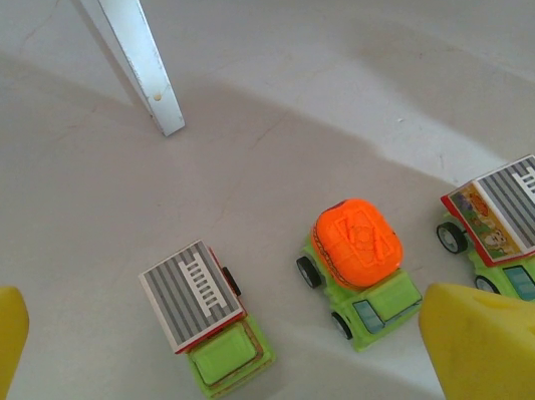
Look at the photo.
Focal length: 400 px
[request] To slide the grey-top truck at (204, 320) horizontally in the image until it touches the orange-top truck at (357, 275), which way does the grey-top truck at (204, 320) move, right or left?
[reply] right
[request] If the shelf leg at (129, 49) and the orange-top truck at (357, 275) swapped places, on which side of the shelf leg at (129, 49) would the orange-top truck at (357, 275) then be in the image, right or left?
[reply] left
